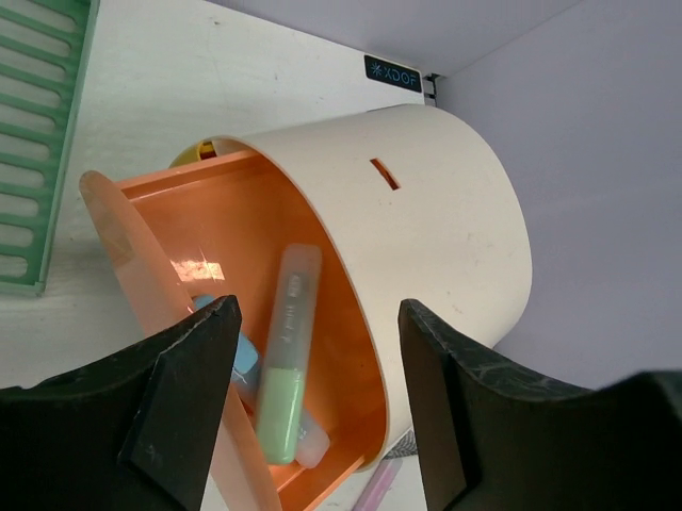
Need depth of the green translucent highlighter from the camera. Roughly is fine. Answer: I'd estimate 22 cm.
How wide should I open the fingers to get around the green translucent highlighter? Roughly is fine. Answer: Approximately 2 cm.
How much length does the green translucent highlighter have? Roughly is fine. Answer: I make the green translucent highlighter about 12 cm.
